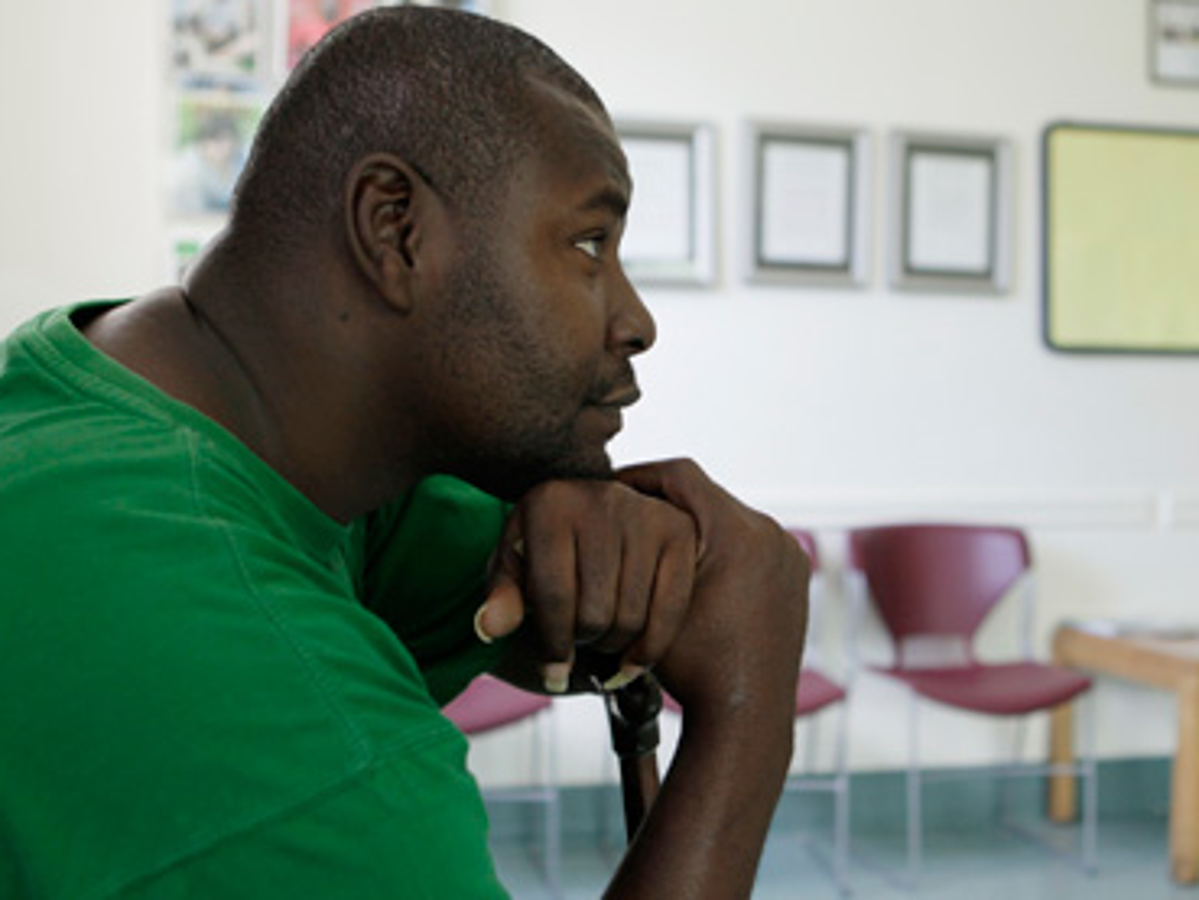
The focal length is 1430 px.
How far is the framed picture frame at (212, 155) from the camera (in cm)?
379.9
